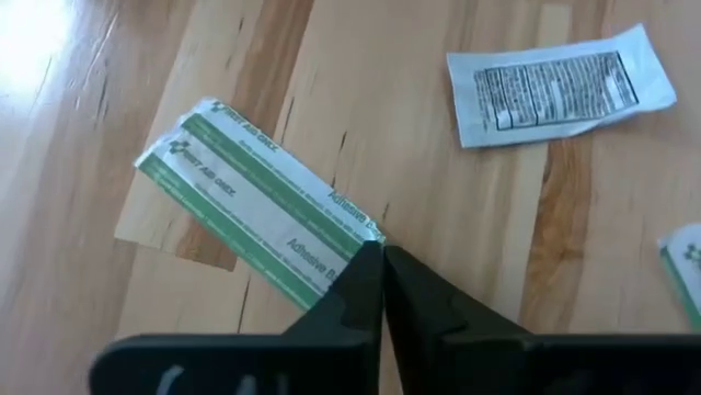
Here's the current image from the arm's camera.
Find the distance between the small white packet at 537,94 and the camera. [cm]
Roughly 9.5 cm.
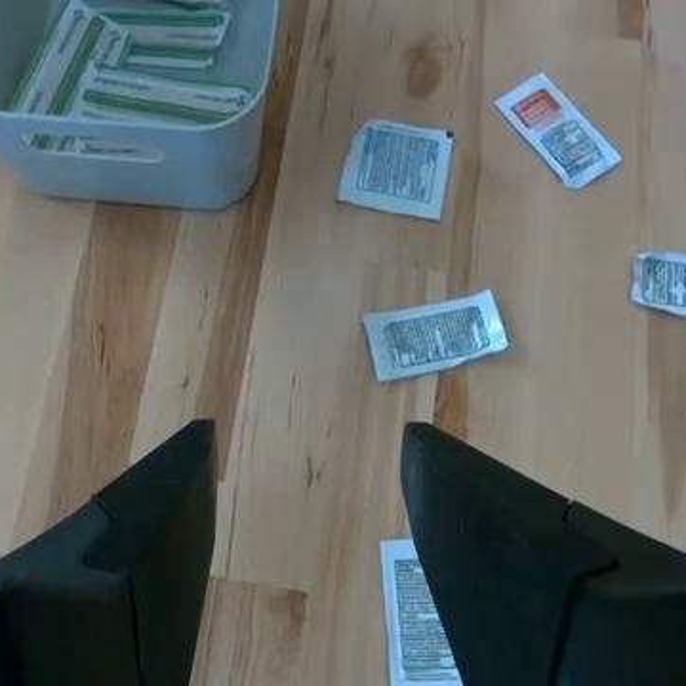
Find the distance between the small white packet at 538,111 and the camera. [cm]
Roughly 31.2 cm.
